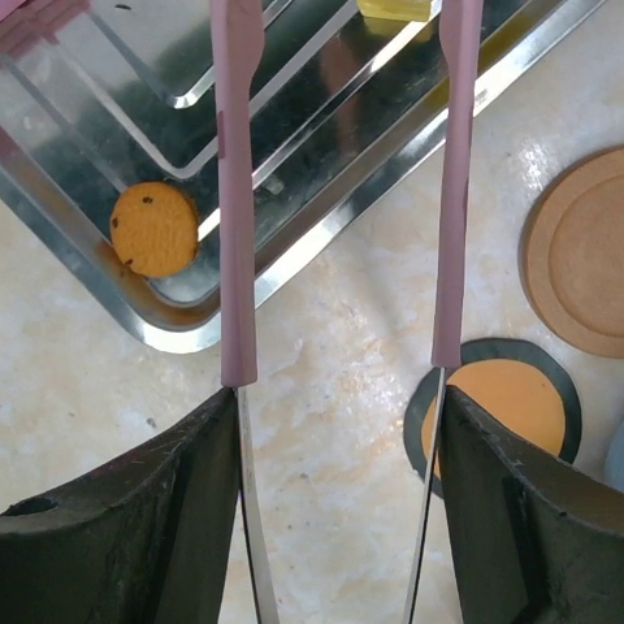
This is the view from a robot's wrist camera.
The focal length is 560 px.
Q: If this photo were flipped left-to-right, on which side would the orange cookie at 155,217 appear, right or left?
A: Right.
Q: Should a rope on the orange cookie at 155,217 be pulled leftwards to centre it in the frame?
A: No.
